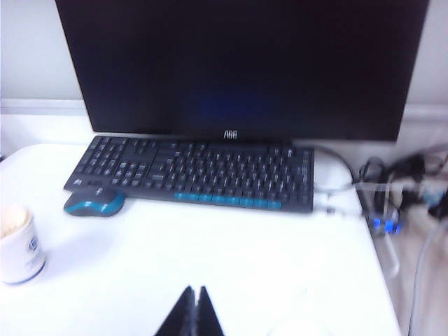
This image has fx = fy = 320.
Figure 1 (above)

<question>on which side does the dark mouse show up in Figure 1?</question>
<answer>left</answer>
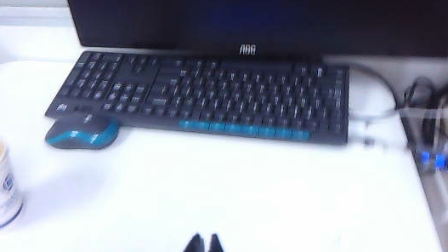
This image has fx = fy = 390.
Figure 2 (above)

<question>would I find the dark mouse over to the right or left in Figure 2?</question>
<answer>left</answer>
